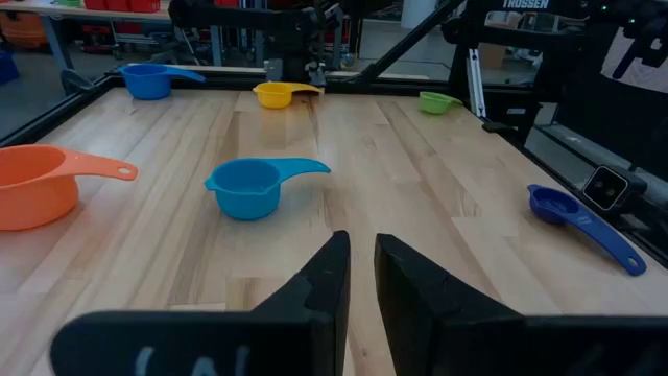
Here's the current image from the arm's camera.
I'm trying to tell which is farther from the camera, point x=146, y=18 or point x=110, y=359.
Point x=146, y=18
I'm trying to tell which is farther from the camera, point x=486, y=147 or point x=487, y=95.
Point x=487, y=95
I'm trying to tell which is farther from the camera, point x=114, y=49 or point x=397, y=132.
Point x=114, y=49
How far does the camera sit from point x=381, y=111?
663 millimetres
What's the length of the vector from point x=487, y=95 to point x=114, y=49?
4520 millimetres
